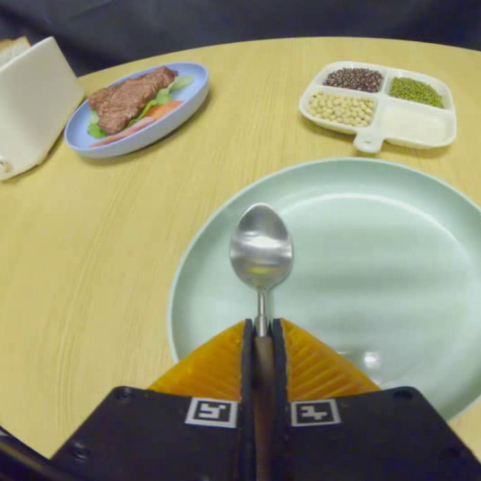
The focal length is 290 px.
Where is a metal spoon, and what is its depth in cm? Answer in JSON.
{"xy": [260, 240], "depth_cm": 17.0}
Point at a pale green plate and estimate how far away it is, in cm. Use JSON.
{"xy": [403, 287], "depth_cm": 15.9}
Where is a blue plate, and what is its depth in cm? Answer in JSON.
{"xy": [100, 150], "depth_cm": 25.1}
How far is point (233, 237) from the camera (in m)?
0.174
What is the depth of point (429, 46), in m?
0.434
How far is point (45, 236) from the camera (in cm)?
21.2
